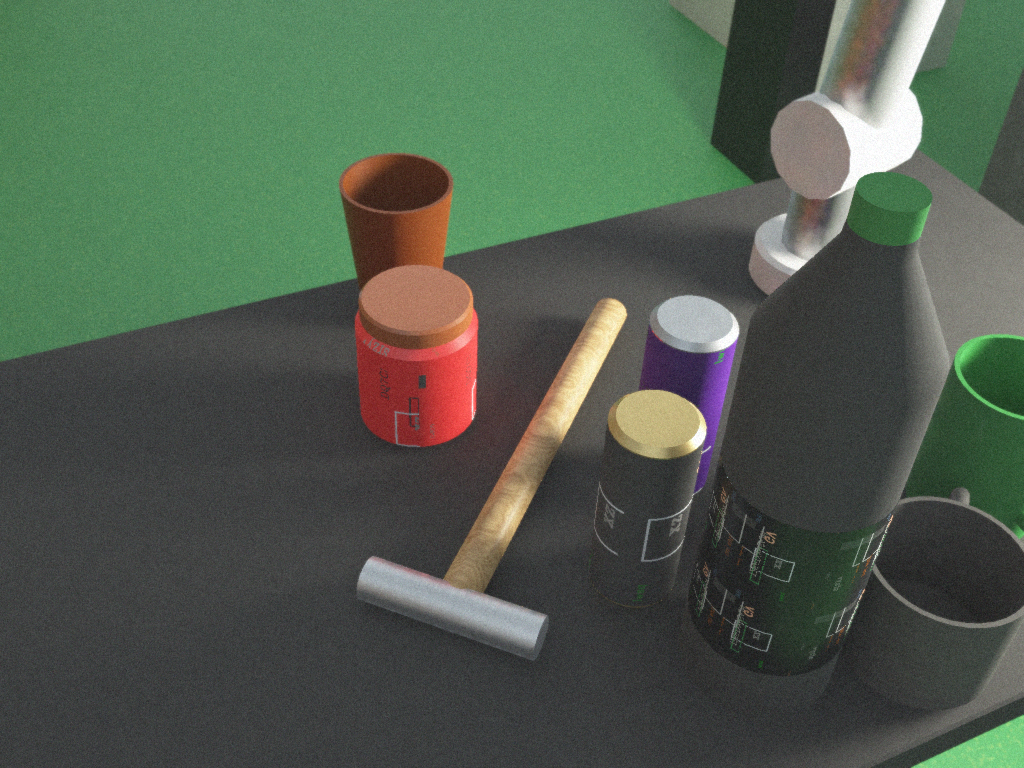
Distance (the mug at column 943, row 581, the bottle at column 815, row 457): 247 mm.
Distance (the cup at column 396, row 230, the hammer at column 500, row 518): 224 mm.
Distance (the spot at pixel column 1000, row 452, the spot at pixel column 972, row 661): 134 mm.
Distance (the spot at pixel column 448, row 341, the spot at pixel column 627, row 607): 198 mm.
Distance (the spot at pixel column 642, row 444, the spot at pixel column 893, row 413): 150 mm.
